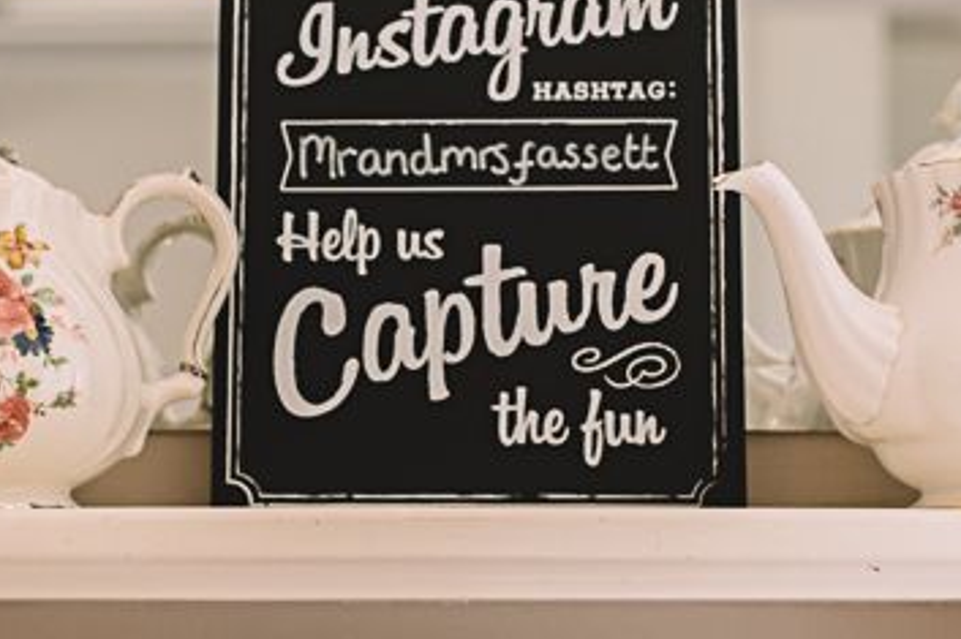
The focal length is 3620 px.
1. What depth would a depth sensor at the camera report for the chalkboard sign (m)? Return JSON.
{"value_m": 1.53}
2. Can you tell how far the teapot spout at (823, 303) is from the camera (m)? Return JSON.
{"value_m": 1.43}
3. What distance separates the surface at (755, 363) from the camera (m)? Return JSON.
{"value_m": 1.56}
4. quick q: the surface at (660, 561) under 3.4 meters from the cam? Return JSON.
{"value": true}
